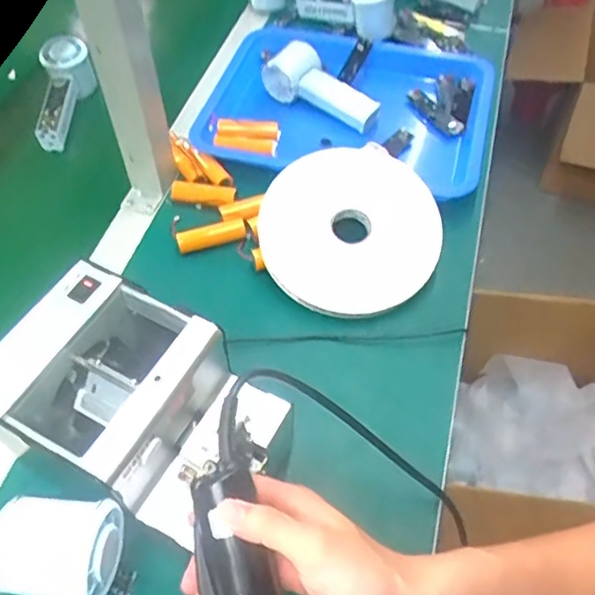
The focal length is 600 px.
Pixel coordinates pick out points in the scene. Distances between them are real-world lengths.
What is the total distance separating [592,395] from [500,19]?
2.292 ft

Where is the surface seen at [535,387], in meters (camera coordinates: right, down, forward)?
(0.464, 0.176, 1.173)

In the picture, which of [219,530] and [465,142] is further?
[465,142]

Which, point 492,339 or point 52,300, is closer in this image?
point 52,300

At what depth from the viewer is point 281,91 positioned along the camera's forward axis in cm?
75.4

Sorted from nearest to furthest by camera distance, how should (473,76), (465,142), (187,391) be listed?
(187,391), (465,142), (473,76)

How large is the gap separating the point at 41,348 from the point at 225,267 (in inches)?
9.78

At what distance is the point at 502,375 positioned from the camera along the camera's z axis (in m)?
1.20

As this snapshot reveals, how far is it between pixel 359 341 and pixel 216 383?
0.539 ft

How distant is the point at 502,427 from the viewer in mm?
1197

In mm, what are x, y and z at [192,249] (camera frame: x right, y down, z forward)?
(-109, -50, 625)

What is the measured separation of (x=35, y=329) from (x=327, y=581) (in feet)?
0.81

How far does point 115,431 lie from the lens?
1.206 ft

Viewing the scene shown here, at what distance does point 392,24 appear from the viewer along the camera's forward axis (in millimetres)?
829

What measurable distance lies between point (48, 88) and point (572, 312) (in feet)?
3.02

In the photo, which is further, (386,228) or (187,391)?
(386,228)

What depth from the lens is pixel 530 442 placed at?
1.19 meters

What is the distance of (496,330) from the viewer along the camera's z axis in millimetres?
1174

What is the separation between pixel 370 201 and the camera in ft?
1.99

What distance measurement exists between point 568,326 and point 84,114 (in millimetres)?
900

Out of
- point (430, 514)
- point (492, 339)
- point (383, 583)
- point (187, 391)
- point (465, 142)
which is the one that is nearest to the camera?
point (383, 583)

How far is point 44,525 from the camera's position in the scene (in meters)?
0.35

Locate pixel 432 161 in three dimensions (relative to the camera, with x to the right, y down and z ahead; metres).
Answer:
(0.162, -0.163, 0.719)
